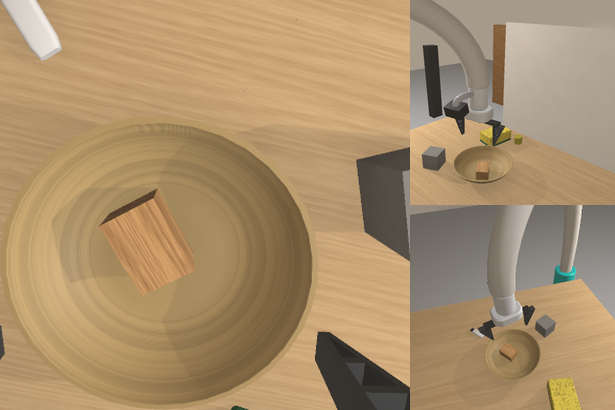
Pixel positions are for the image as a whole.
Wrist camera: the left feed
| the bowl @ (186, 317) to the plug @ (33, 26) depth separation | 2in |
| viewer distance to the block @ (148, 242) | 7in |
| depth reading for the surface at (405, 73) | 7in |
